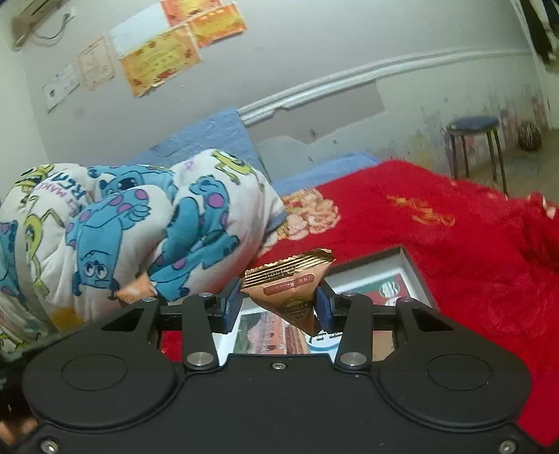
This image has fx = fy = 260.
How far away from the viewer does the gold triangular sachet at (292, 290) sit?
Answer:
About 12.5cm.
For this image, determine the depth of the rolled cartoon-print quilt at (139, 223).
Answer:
About 48.2cm.
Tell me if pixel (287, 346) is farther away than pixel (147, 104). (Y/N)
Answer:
N.
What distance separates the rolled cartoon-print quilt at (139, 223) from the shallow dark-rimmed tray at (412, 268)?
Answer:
About 49.8cm.
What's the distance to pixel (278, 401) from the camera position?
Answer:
About 4.3cm.
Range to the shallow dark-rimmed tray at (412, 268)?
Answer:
About 32.0cm.
